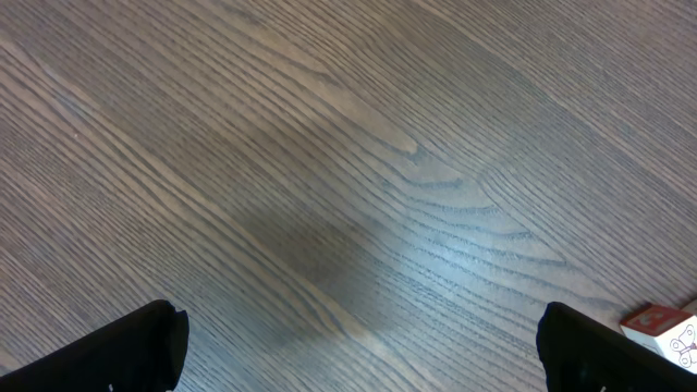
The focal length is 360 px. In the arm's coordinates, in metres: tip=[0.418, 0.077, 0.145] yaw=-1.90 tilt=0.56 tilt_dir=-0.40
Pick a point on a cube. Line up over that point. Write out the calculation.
Cube: at (659, 327)
Going straight down, the gripper lands at: (338, 266)
Error right in the picture ~ 0.206 m
Error up in the picture ~ -0.035 m
Picture right, in the arm's axes = (cos(yaw), sin(yaw)) = (cos(-1.90), sin(-1.90)) = (-0.323, -0.946)
Picture up, in the arm's axes = (-sin(yaw), cos(yaw)) = (0.946, -0.323)
Move = error right * picture right + error up * picture up = 0.206 * (-0.323, -0.946) + (-0.035) * (0.946, -0.323) = (-0.100, -0.184) m
New position = tip + move = (0.418, 0.077) + (-0.100, -0.184) = (0.318, -0.107) m
Length of the move = sqrt((-0.100)**2 + (-0.184)**2) = 0.209 m
Lined up already (within 0.02 m)? 0.209 >= 0.02, so no
